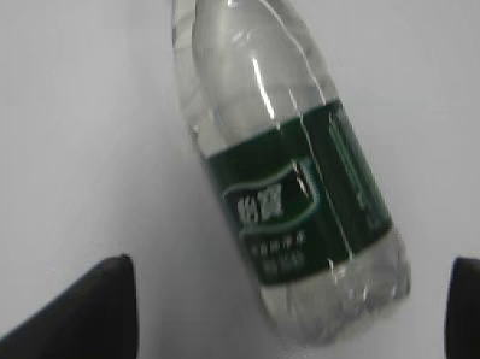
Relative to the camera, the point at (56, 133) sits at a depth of 252 millimetres.
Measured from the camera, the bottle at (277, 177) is 212 millimetres away.
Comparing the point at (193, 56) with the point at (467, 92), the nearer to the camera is the point at (193, 56).
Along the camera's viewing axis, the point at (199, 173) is 259 millimetres out.
